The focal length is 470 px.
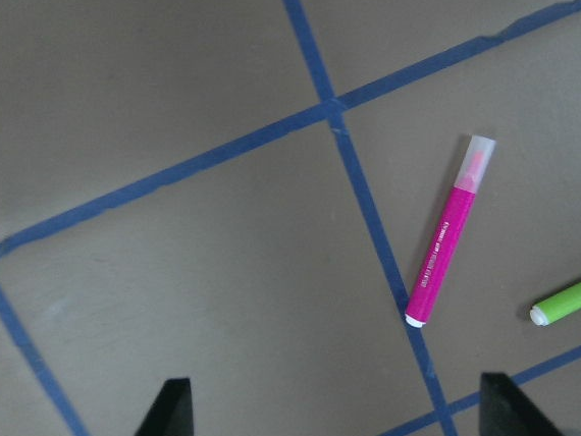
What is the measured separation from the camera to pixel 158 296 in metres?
0.31

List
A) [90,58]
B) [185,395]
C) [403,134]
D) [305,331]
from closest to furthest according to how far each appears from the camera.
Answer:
1. [185,395]
2. [90,58]
3. [403,134]
4. [305,331]

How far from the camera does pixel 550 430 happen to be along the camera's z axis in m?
0.11

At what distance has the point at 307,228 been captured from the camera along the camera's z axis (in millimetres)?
309

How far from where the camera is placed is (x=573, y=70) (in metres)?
0.30

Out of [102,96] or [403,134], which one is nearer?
[102,96]

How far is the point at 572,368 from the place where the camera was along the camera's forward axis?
1.158 ft

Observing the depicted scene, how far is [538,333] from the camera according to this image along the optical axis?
34.3 cm

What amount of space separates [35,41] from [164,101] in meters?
0.08

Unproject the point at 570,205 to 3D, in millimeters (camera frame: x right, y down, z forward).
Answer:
(194, -9, 321)

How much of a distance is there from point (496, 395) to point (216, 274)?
20.8cm

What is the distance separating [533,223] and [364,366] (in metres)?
0.15

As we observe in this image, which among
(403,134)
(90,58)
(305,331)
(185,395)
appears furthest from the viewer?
(305,331)

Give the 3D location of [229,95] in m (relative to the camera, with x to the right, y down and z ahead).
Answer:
(-0.037, -0.074, 0.285)

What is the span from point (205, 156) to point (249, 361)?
14.3 centimetres

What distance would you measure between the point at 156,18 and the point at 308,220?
15.1 centimetres

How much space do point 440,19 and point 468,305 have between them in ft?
0.63

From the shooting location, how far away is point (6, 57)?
26.9cm

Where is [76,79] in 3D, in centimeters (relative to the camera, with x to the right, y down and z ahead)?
(-12.4, -8.0, 27.6)

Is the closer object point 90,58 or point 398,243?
point 90,58

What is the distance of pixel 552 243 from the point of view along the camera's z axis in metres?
0.33

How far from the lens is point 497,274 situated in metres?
0.33
